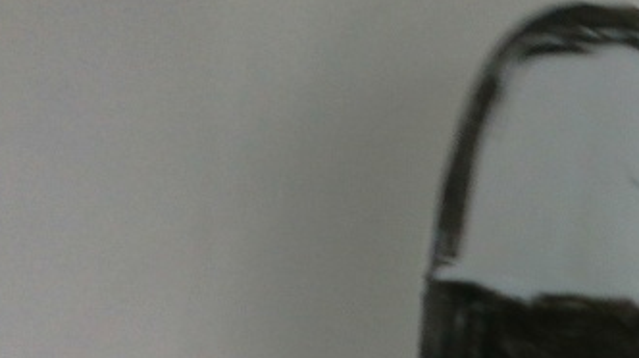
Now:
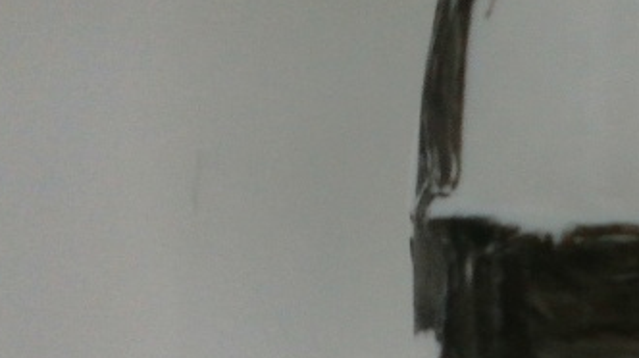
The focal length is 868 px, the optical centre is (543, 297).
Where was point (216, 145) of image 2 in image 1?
out of view
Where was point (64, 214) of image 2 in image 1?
out of view
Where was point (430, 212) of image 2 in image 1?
moved
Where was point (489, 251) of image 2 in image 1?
moved
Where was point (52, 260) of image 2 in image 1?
out of view
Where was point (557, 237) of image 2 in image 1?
moved
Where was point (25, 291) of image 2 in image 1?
out of view
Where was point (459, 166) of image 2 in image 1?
moved
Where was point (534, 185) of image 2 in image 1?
moved
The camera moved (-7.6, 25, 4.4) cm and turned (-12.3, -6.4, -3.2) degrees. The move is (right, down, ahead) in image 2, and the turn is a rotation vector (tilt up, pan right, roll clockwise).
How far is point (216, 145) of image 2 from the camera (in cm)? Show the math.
Same point in image 1: out of view, so can't triangulate
Depth ≈ 23.0 cm
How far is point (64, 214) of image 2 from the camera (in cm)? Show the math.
Same point in image 1: out of view, so can't triangulate
Depth ≈ 24.6 cm
